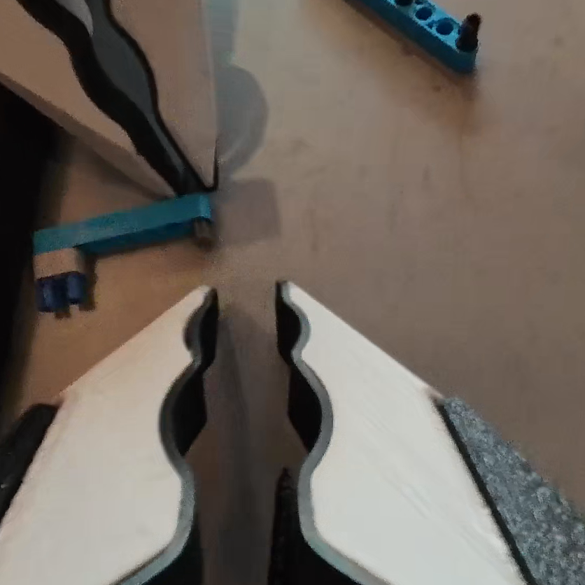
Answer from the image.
The spot at (514, 58): less than 100mm from camera? (yes/no)
=> no
What distance is the spot at (390, 164) from the camera at? Tell me briefly.
=> Around 170mm.
In this image, which is closer: the spot at (511, 437) or the spot at (557, 524)? Tell me briefly.
=> the spot at (557, 524)
